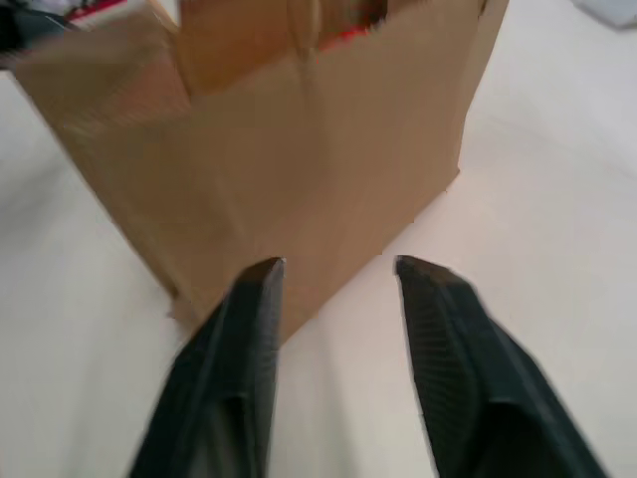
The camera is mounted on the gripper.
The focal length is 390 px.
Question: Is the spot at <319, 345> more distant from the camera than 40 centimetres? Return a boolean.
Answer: False

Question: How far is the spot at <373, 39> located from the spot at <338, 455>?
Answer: 17.7 centimetres.

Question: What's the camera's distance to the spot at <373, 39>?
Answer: 13.9 centimetres.

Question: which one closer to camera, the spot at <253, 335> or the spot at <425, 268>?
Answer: The spot at <253, 335>.

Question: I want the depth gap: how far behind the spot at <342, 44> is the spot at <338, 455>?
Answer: 4.8 centimetres.

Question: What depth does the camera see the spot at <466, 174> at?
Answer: 30.1 centimetres.

